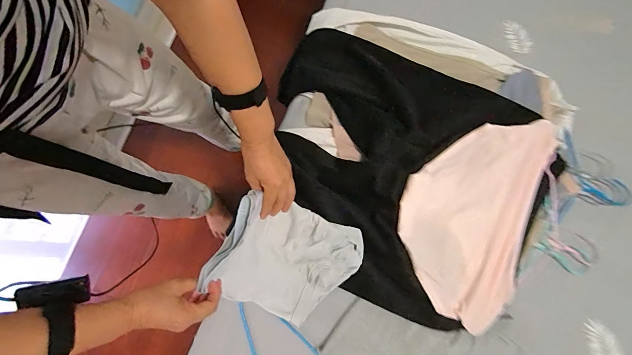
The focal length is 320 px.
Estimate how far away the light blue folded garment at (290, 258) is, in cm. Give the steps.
Endpoints: (224, 239), (345, 281)
Real size ≈ 20.6 cm
Size in pixels = sqrt((345 - 224)^2 + (281 - 239)^2) = 128 px
Depth = focal length * real size / size in pixels = 320 * 20.6 / 128 = 51.5 cm
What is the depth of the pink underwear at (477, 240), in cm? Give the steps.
Endpoints: (539, 119), (475, 335)
Real size ≈ 41.2 cm
Size in pixels = sqrt((539 - 475)^2 + (335 - 119)^2) = 225 px
Depth = focal length * real size / size in pixels = 320 * 41.2 / 225 = 58.6 cm
